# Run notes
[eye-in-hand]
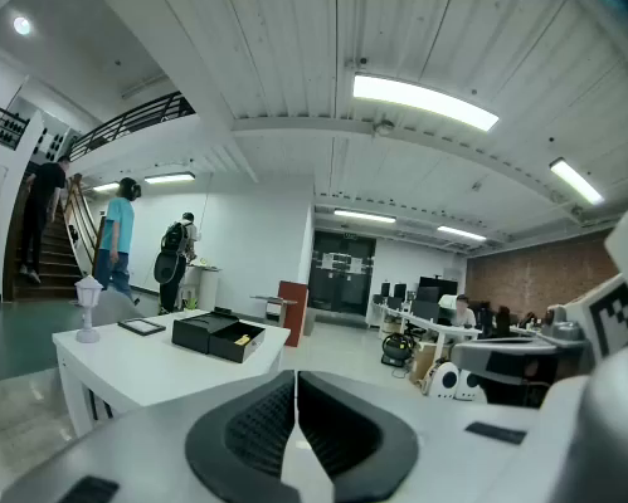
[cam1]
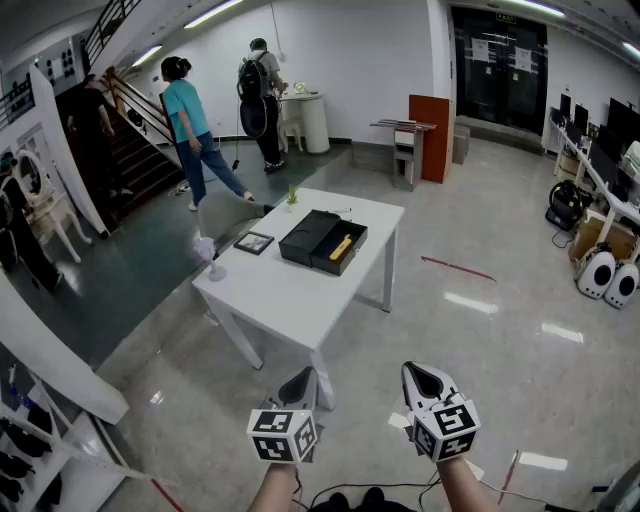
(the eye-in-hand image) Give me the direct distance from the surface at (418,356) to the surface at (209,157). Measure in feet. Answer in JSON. {"answer_ft": 14.5}
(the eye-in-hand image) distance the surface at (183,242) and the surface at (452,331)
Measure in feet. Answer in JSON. {"answer_ft": 12.4}
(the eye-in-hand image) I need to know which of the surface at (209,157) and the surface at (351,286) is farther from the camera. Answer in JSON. {"answer": "surface at (351,286)"}
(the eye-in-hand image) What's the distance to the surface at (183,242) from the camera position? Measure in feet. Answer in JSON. {"answer_ft": 8.1}
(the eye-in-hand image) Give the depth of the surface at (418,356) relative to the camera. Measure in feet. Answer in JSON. {"answer_ft": 6.6}
